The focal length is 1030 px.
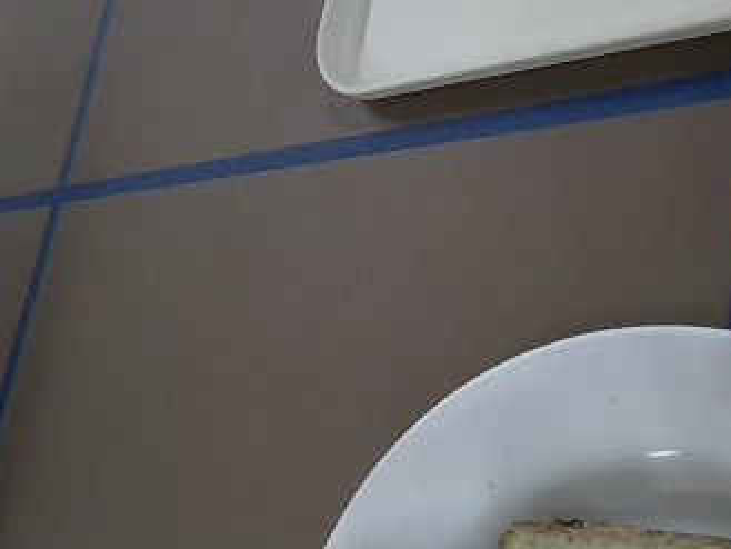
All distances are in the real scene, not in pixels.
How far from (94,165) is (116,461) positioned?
17.9cm

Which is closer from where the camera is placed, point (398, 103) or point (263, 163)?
point (398, 103)

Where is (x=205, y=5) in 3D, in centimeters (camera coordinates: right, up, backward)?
(-8.3, 13.9, -53.8)

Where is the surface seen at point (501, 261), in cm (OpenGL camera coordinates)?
(4.7, 0.5, -35.6)

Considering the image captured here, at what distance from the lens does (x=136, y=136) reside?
54.4 centimetres

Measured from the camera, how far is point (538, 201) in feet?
1.159

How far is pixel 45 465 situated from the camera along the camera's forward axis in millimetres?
505

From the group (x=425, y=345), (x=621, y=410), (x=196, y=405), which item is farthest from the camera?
(x=196, y=405)

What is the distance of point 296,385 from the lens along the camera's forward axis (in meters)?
0.404

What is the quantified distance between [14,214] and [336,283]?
286 mm

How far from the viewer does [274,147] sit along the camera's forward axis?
46.2 centimetres

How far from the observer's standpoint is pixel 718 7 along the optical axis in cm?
32.7

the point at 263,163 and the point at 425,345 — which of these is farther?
the point at 263,163

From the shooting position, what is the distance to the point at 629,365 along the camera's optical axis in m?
0.272

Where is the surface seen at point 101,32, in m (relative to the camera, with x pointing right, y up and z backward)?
(-0.155, 0.142, -0.608)

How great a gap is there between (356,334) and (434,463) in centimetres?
9.4

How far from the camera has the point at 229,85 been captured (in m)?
0.501

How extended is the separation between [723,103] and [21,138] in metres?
0.452

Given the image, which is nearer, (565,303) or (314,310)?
(565,303)

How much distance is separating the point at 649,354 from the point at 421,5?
20.8 centimetres

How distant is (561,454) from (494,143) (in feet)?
0.432

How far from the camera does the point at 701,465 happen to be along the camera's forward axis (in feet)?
0.857

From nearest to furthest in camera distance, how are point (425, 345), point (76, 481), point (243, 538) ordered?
point (425, 345), point (243, 538), point (76, 481)
